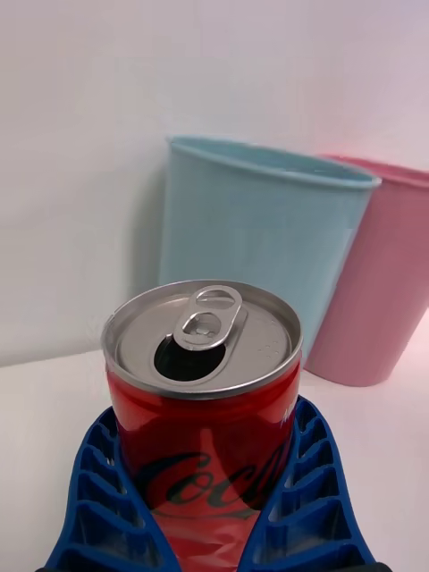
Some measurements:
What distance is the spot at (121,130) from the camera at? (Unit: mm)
287 mm

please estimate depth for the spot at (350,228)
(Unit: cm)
24.0 cm

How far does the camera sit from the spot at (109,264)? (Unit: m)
0.338 m

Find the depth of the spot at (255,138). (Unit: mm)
350 mm

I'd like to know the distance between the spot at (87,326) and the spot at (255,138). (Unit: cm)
25.5 cm

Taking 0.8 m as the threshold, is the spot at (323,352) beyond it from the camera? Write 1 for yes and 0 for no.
0

